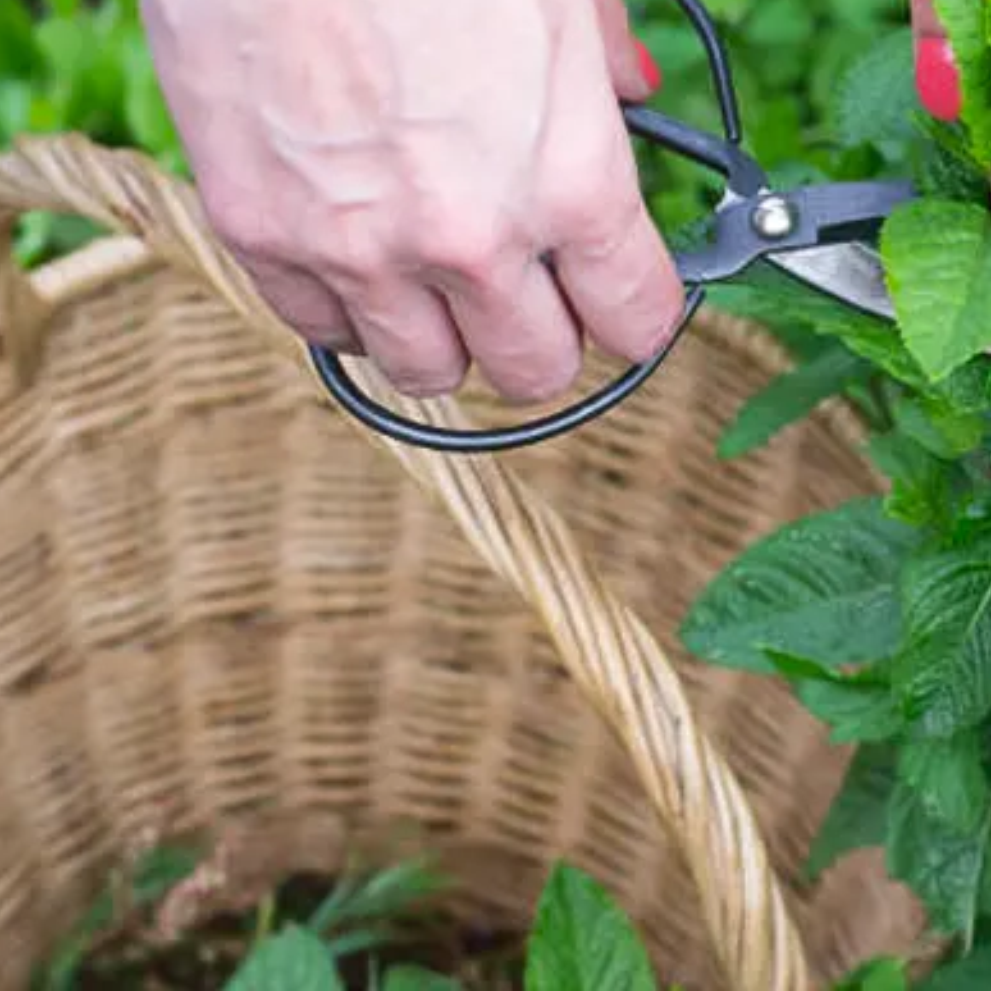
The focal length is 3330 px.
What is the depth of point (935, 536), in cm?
62.5
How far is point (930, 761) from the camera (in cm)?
63.0
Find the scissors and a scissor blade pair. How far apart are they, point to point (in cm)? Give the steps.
Scissors: pixel (731, 247), depth ≈ 62.3 cm
Scissor blade pair: pixel (877, 298), depth ≈ 62.0 cm
Difference across the image ≈ 2.9 cm
Depth difference = 62.3 − 62.0 = 0.3 cm
Straight-line distance = √(difference across the image² + depth difference²) = √(2.9² + 0.3²) = 2.9 cm
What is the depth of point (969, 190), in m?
0.590
